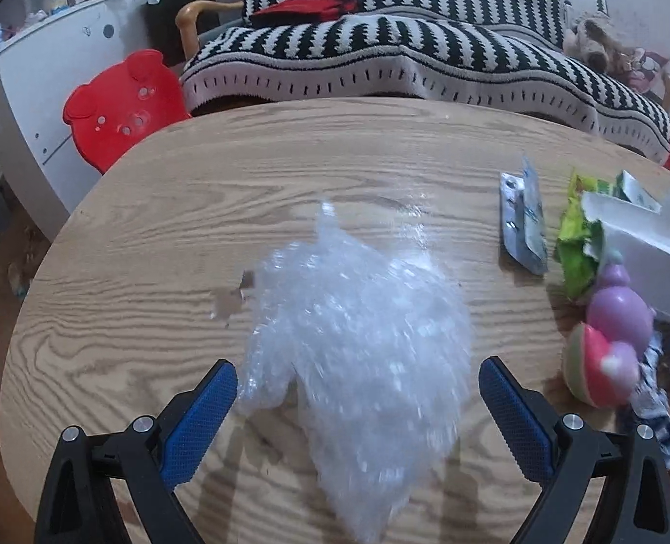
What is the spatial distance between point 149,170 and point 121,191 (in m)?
0.042

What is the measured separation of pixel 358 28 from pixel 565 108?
1.937 feet

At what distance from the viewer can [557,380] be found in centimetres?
12.5

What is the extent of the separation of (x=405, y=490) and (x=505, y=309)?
0.115m

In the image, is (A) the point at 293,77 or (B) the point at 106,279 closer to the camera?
(B) the point at 106,279

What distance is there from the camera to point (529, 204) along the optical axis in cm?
17.4

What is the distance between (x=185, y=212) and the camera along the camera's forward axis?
231 mm

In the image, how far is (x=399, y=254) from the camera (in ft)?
0.608

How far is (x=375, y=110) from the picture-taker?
0.309m

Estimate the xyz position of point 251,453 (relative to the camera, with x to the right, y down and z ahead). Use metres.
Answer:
(-0.043, 0.088, 0.123)

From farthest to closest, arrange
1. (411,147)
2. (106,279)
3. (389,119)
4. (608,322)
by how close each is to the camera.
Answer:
(389,119)
(411,147)
(106,279)
(608,322)

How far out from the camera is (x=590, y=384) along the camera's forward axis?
94mm

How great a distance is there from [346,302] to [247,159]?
19.6 centimetres

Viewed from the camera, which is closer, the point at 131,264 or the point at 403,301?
the point at 403,301

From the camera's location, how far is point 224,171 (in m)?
0.261

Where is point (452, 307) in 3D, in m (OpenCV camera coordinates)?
(0.063, 0.019, 0.151)

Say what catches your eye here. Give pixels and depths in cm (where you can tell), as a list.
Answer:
- red plastic stool [120,107]
- silver foil wrapper [524,224]: 16.5 cm
- black-and-white striped cover [403,59]: 55.4 cm
- white cabinet [38,83]
- green wrapper [578,234]
- torn white box [646,248]

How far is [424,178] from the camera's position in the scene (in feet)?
0.751
